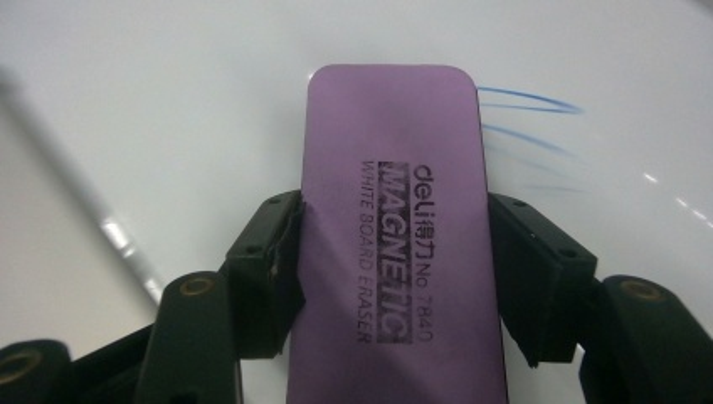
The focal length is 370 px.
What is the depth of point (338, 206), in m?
0.088
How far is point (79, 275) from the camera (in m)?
0.121
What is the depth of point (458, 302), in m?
0.081
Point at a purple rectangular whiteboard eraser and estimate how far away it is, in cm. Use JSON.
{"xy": [397, 340], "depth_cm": 7.9}
